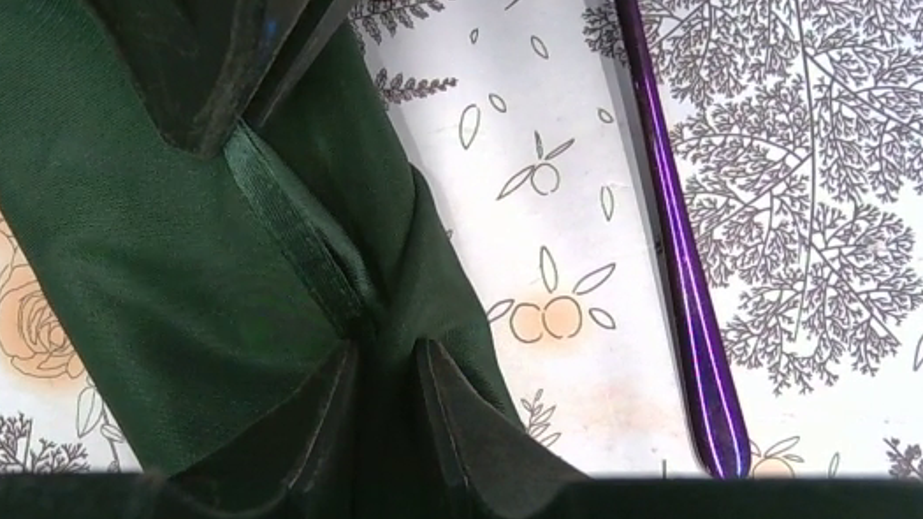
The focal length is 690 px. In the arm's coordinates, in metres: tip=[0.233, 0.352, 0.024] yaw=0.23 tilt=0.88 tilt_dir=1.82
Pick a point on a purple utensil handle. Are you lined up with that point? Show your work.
Purple utensil handle: pixel (714, 410)
Spot straight below the gripper: (386, 356)
Error right in the image ≈ 0.074 m
Error up in the image ≈ -0.013 m
Image right, in the arm's axes = (cos(yaw), sin(yaw)) = (cos(0.23), sin(0.23)) = (0.974, 0.228)
Image up, in the arm's axes = (-sin(yaw), cos(yaw)) = (-0.228, 0.974)
Move = error right · image right + error up · image up = 0.074 · (0.974, 0.228) + (-0.013) · (-0.228, 0.974) = (0.075, 0.004) m
Goal = tip + move = (0.233, 0.352) + (0.075, 0.004) = (0.308, 0.356) m
Distance to move = √(0.075² + 0.004²) = 0.075 m
Lined up (within 0.02 m)? 0.075 ≥ 0.02, so no
